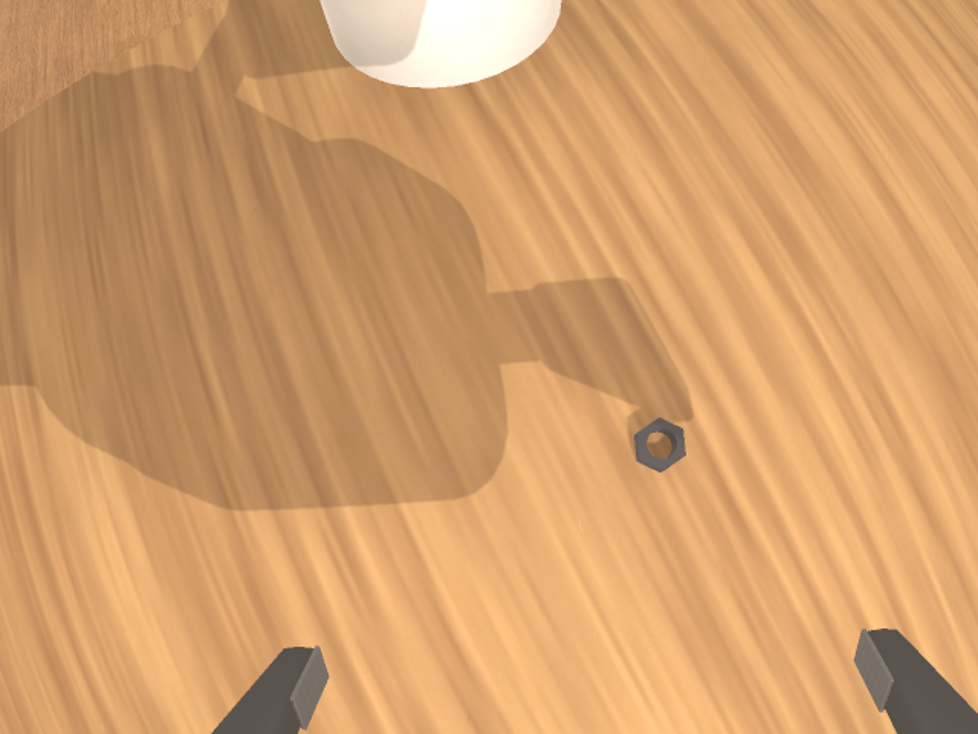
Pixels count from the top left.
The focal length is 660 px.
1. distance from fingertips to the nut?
8.6 cm.
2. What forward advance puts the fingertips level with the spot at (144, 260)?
10.4 cm.
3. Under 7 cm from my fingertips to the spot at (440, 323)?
No.
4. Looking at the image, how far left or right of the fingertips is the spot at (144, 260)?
14.8 cm to the left.
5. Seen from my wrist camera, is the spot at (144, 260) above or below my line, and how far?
5.9 cm up.
